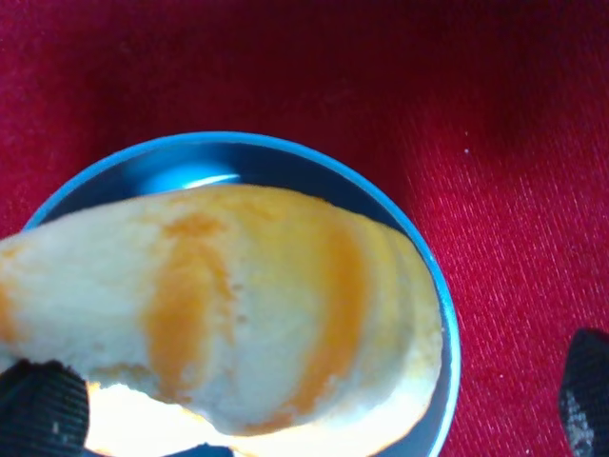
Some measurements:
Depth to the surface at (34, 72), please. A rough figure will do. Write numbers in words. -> eighteen centimetres
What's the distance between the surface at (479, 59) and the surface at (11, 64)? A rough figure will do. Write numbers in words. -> fifteen centimetres
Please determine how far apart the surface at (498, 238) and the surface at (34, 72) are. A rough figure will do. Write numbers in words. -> sixteen centimetres
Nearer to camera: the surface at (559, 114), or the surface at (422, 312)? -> the surface at (422, 312)
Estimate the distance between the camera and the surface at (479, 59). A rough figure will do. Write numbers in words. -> eighteen centimetres
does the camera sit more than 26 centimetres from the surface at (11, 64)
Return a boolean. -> false
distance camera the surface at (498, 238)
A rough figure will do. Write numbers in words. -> twenty centimetres
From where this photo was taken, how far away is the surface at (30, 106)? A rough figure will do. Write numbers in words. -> eighteen centimetres
